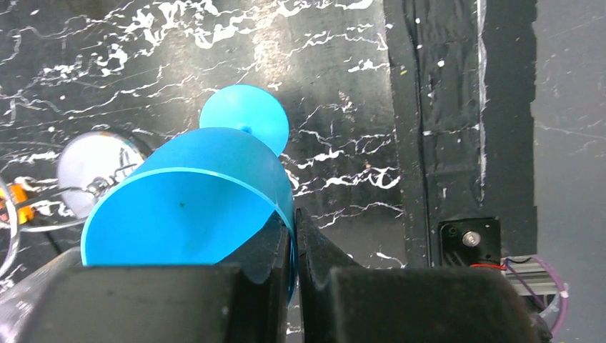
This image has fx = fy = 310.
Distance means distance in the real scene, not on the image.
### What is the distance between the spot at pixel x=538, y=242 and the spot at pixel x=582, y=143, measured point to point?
12.4 cm

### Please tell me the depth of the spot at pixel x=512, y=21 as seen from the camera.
31.7 cm

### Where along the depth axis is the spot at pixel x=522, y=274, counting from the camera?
38.5 cm

